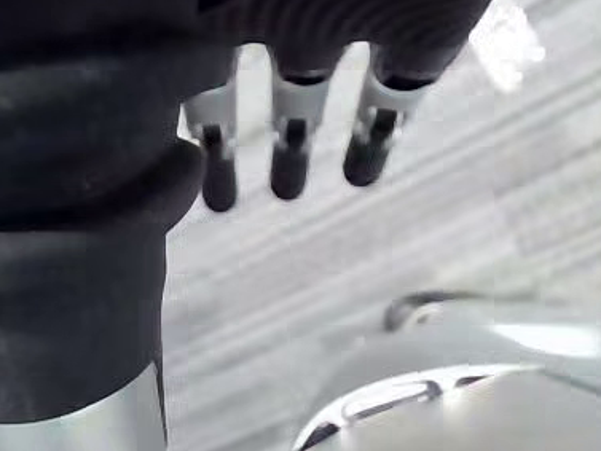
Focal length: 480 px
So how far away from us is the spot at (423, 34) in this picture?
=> Approx. 9.7 cm
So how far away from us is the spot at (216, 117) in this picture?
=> Approx. 13.6 cm
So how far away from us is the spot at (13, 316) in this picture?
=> Approx. 5.4 cm
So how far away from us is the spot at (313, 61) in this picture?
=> Approx. 10.3 cm
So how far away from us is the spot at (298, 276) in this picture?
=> Approx. 63.2 cm
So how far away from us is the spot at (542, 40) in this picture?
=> Approx. 61.5 cm
